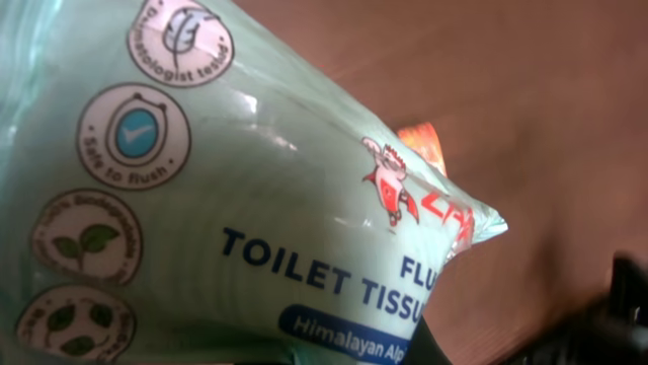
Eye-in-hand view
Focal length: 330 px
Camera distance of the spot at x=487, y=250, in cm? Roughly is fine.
about 48 centimeters
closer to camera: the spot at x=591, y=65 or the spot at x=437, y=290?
the spot at x=437, y=290
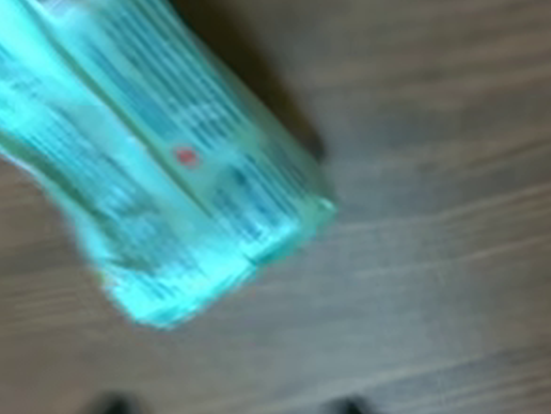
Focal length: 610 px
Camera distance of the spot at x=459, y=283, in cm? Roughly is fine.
about 22 centimeters
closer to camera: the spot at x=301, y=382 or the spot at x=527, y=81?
the spot at x=527, y=81
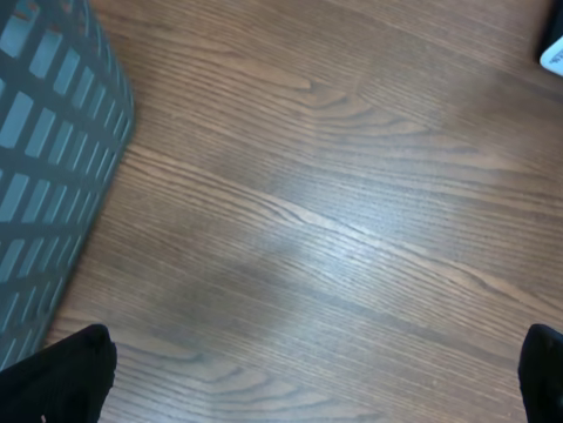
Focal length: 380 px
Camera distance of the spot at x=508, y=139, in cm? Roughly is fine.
about 39 centimeters
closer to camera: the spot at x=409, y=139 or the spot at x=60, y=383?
the spot at x=60, y=383
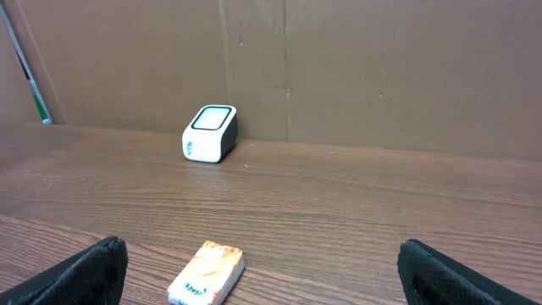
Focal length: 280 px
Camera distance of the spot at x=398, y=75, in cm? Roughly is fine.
about 53 centimeters
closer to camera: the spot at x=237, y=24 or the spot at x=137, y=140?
the spot at x=237, y=24
